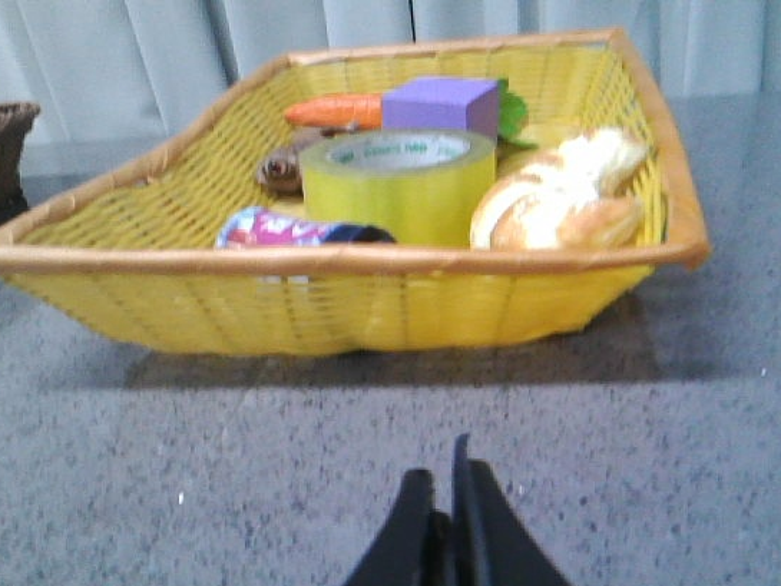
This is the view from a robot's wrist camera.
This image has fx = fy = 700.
**Question:** Would moving the gripper left take it toward the tape at (413, 182)?
**Answer:** yep

**Question:** Would a 24 inches advance along the gripper axis move the fingertips beyond the level of the purple block at (429, 101)?
**Answer:** yep

**Question:** Which vertical direction in the image leads the gripper toward the purple block at (429, 101)?
**Answer:** up

**Question:** In camera-relative terms, what left/right, up/down and forward/back movement carries the tape at (413, 182) to the position of the purple block at (429, 101)? Use inches.
**Answer:** right 0.3, up 2.7, forward 3.3

